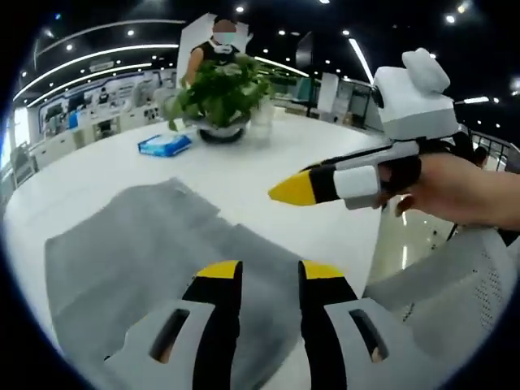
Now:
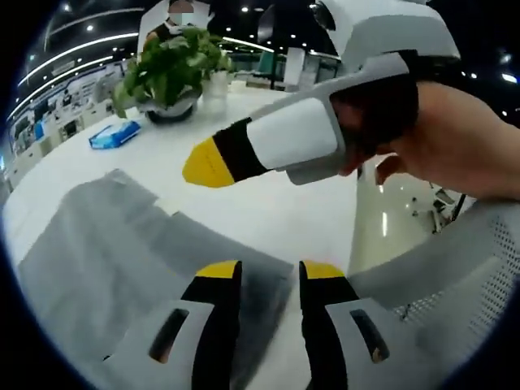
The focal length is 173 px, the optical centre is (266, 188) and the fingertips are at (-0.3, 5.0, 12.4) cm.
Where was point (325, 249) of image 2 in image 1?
[353, 260]
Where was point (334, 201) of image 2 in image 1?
[362, 223]
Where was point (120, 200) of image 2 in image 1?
[182, 207]
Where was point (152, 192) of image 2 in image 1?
[213, 204]
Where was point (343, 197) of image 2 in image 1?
[369, 221]
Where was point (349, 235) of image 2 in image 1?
[371, 250]
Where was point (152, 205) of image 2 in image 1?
[215, 216]
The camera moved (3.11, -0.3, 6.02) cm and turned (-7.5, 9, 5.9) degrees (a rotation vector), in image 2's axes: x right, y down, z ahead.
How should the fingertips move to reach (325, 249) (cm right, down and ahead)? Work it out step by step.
Same point in image 1: (353, 260)
Lens distortion: too large to triangulate
Estimated depth ~ 16.8 cm
Right of the camera ~ 6.2 cm
Down from the camera ~ 6.5 cm
From the fingertips = (right, down, depth) - fingertips = (6.2, 6.5, 16.8) - (-0.3, 5.0, 12.4) = (6.5, 1.5, 4.4) cm
Is that point where the fingertips would close? no
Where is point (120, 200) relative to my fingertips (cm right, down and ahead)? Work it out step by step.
Same point in image 1: (182, 207)
Lens distortion: too large to triangulate
Estimated depth ~ 18.3 cm
Right of the camera ~ -21.2 cm
Down from the camera ~ 1.7 cm
From the fingertips = (right, down, depth) - fingertips = (-21.2, 1.7, 18.3) - (-0.3, 5.0, 12.4) = (-20.9, -3.3, 5.9) cm
Is that point where the fingertips would close? no
